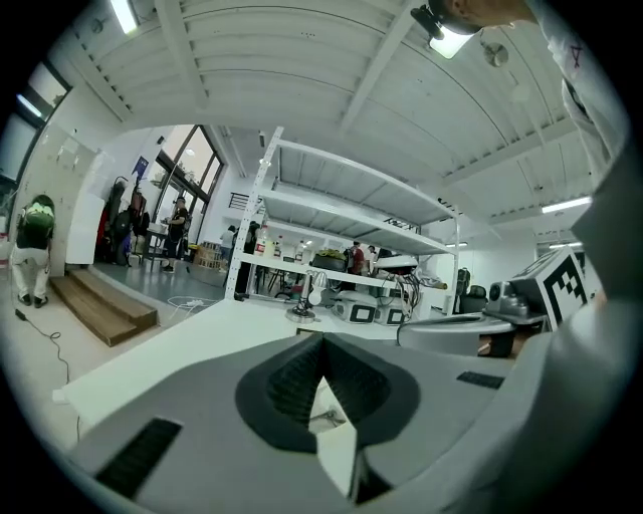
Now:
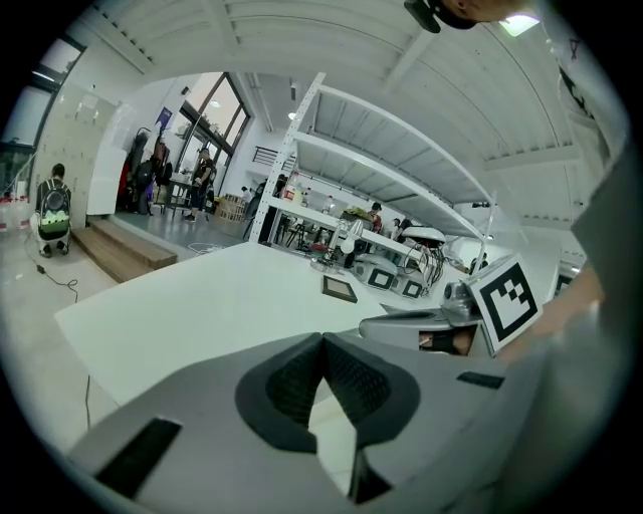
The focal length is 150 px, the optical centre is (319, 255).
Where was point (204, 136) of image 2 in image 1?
[180, 184]
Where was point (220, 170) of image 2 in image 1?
[197, 217]
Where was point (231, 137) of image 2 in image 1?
[206, 184]
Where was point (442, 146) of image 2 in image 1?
[400, 174]
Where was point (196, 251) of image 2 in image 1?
[176, 306]
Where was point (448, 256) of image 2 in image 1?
[425, 276]
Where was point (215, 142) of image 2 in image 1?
[191, 190]
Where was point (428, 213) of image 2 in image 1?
[396, 241]
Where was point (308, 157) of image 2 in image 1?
[276, 208]
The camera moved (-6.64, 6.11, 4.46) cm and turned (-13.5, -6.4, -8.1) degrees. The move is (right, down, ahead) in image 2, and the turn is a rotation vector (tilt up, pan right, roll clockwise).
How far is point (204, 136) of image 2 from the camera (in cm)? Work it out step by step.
In image 1: (180, 184)
Lens distortion: too large to triangulate
Estimated depth ≈ 300.4 cm
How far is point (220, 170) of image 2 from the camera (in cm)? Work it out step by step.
In image 1: (197, 217)
Lens distortion: too large to triangulate
Estimated depth ≈ 465.8 cm
